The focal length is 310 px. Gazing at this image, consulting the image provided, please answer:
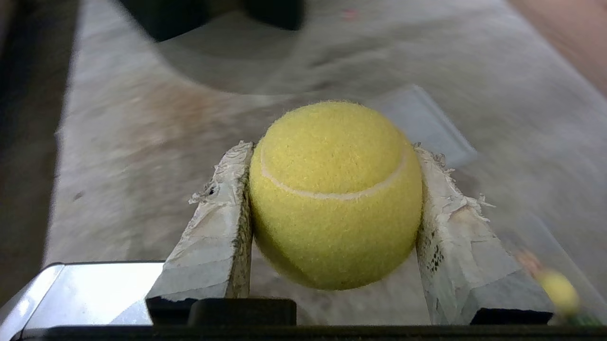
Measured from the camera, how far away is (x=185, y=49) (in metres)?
1.058

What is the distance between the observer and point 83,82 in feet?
3.391

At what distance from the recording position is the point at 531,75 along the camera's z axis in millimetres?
860

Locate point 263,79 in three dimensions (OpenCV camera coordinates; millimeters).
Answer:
(-123, -291, 951)

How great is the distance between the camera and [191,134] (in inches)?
34.65

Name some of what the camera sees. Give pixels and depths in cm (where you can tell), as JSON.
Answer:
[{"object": "tennis ball", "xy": [335, 194]}, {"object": "carpet", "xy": [142, 132], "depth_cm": 90.3}]

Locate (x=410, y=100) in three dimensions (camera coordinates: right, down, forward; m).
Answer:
(0.304, -0.202, 0.854)

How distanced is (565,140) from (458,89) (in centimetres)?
28.8

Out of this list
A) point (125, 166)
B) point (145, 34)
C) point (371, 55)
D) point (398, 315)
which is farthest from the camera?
point (145, 34)

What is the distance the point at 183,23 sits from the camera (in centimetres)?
107.0

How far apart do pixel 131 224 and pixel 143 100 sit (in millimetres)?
415

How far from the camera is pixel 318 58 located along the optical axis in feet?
3.188

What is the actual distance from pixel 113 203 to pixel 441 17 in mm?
1152

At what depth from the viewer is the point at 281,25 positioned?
1046 mm

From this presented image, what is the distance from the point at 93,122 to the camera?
3.094ft

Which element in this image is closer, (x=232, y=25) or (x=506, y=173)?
(x=506, y=173)

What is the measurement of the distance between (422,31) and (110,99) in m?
1.038

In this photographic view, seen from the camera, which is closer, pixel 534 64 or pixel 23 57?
pixel 534 64
